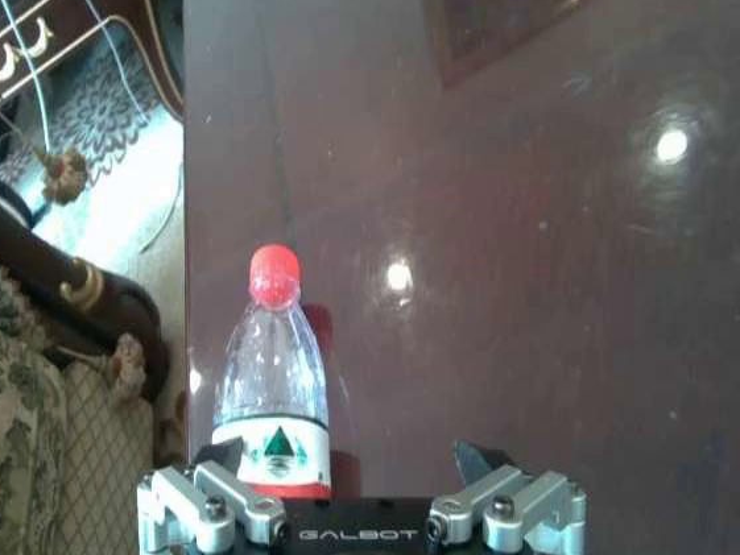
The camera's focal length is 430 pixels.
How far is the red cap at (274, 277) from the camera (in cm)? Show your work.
Real size ≈ 3.0 cm
Endpoints: (249, 277), (298, 277)
Apparent size = 298 - 249 = 49 px
Distance = focal length · real size / apparent size = 430 · 3.0 / 49 = 26.3 cm
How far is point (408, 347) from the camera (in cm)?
25.6
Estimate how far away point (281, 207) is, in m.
0.34
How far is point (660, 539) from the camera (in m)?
0.18
